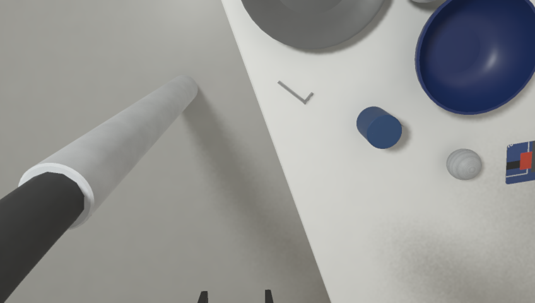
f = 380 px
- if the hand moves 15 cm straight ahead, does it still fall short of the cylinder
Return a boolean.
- true
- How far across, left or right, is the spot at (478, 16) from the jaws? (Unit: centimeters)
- right: 25.3 cm
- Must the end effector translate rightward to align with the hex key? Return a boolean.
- true
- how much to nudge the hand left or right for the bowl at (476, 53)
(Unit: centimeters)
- right: 26.1 cm
